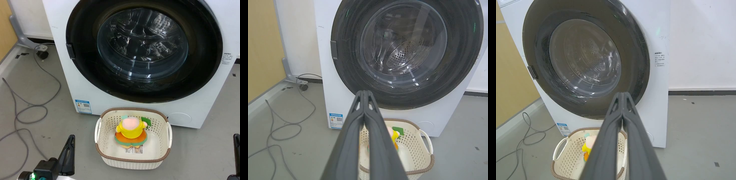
- What distance is the door near (586, 60) from the camera at?
- 51.3 cm
- Please tell me the depth of the spot at (589, 57) as seen from the camera.
- 49.9 cm
- Which has more distance from the camera: the spot at (615, 32) or the spot at (725, 17)?
- the spot at (725, 17)
- Compare the depth of the spot at (522, 121) and the spot at (646, 112); which is closer to the camera?
- the spot at (646, 112)
- At what distance from the camera does the spot at (583, 77) appear?
- 55.9 cm
- Please estimate how far the spot at (572, 171) lies from the door near (586, 60).
- 51.9 cm
- Not the pixel distance, the real one: how far is the spot at (583, 77) from the spot at (615, 32)?
- 27.3 cm
- Work out how far the spot at (572, 171) is from the camera's viewpoint.
- 57.7 cm
